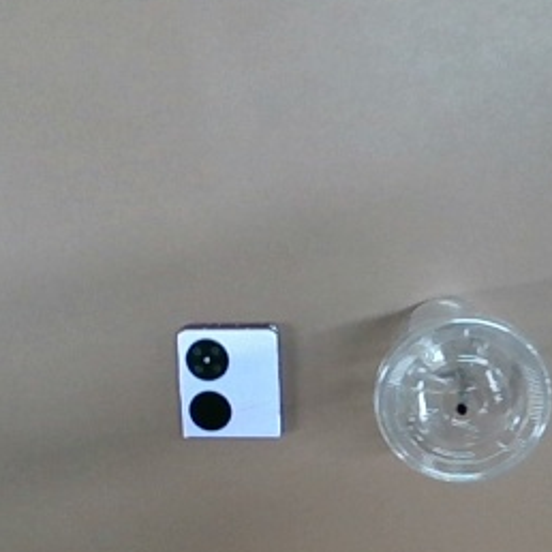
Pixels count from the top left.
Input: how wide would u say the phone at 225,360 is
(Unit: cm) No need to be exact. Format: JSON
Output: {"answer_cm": 7}
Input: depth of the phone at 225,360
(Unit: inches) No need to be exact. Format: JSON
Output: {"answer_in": 24}
